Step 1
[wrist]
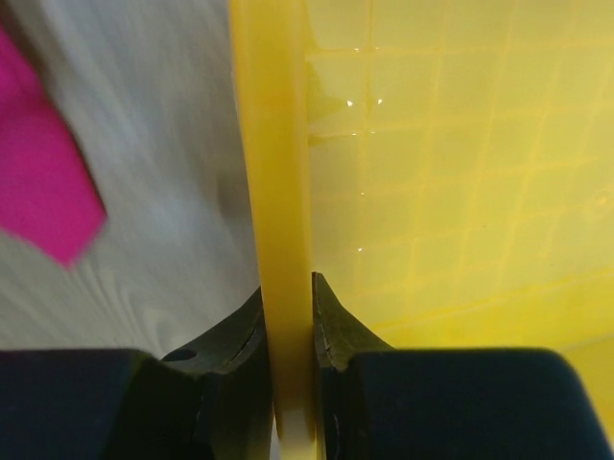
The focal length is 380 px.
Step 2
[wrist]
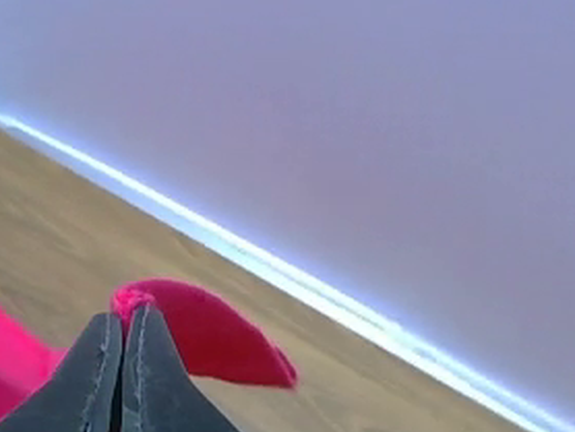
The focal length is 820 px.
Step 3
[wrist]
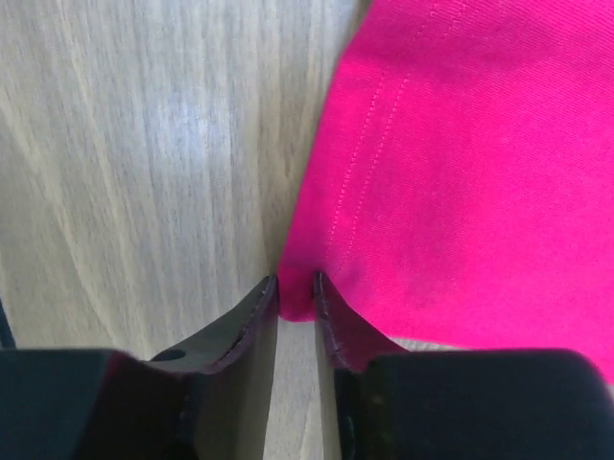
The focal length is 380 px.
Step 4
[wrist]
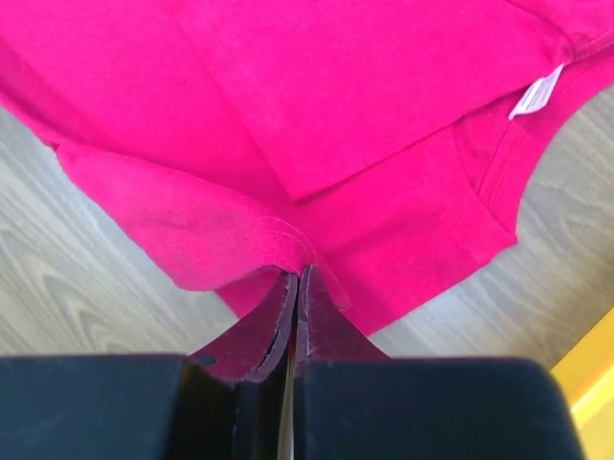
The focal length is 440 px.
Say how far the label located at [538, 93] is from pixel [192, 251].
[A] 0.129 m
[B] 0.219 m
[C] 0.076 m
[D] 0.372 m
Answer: B
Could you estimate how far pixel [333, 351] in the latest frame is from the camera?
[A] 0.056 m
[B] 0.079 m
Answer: B
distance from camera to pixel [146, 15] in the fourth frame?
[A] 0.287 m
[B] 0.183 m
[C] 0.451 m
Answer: A
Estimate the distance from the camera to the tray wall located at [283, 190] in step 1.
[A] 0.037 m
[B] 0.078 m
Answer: B
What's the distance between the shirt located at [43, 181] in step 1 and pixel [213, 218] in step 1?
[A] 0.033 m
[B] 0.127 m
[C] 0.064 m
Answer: C
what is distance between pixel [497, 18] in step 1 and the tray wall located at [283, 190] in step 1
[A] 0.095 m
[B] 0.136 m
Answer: B
